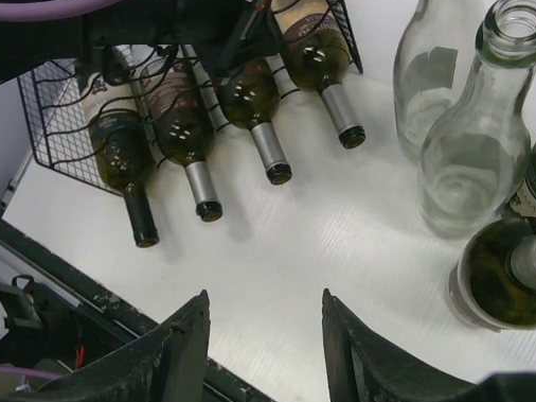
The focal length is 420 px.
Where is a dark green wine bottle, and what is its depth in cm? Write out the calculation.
Pixel: (125, 162)
Edges: (95, 157), (147, 142)
Apparent size = √((147 - 95)² + (157 - 142)²) = 54 px
Physical size ≈ 6.7 cm
Distance = focal length · physical size / apparent size = 420 · 6.7 / 54 = 52.1 cm
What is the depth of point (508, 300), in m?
0.255
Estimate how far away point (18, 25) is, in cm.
22.9
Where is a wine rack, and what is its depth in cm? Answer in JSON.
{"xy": [57, 123], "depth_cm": 66.8}
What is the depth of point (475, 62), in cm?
20.5
